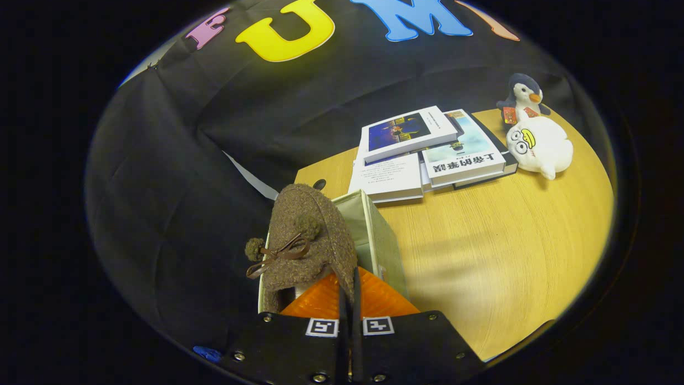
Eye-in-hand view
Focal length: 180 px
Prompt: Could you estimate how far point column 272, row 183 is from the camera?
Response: 817 mm

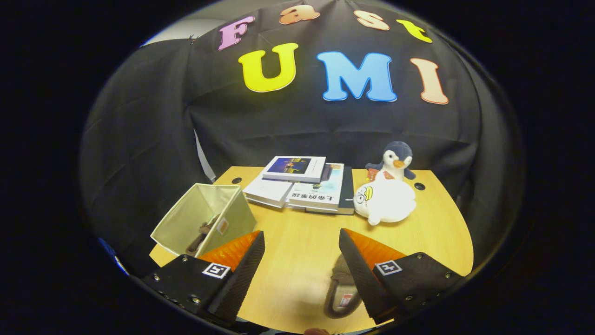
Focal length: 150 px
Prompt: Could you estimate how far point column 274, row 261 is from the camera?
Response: 317 mm

